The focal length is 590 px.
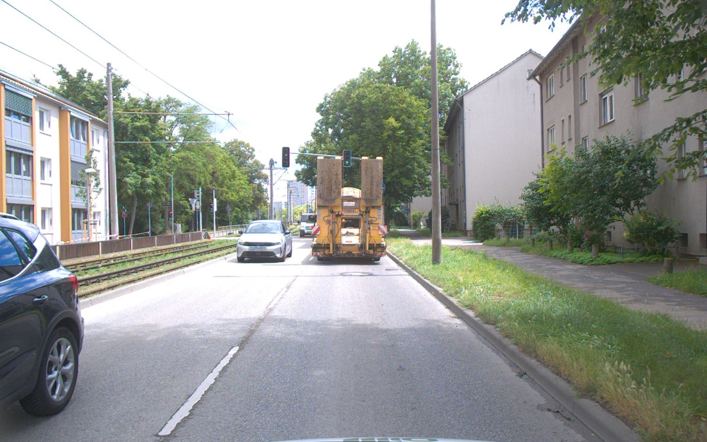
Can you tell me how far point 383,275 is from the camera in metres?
16.1

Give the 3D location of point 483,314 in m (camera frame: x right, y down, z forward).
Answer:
(1.80, 1.34, 8.64)

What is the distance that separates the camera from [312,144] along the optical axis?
4902cm

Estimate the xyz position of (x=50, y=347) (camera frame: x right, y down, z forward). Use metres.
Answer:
(-2.32, 0.93, 4.47)

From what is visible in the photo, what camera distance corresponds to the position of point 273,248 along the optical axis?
2115 centimetres

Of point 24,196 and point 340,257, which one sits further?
point 24,196

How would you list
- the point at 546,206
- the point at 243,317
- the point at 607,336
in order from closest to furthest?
the point at 607,336
the point at 243,317
the point at 546,206

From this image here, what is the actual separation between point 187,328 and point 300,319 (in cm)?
166

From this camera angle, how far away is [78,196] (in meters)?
32.3

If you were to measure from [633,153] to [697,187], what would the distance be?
42.0 ft

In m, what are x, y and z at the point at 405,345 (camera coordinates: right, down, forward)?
(0.57, 1.49, 7.26)

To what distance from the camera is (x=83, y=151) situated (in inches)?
1450

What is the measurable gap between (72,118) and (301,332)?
3282 cm

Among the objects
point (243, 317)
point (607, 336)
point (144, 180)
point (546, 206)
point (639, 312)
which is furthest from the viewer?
point (144, 180)

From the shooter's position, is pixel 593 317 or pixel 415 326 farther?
pixel 415 326

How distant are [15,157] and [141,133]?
57.0 ft

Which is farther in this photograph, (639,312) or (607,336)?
(639,312)

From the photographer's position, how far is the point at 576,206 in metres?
18.7

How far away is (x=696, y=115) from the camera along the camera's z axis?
4.87m

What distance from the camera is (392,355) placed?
22.2ft

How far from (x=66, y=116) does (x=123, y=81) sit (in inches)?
406

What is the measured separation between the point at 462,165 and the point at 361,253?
2629 centimetres

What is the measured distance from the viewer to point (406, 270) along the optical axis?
17647mm
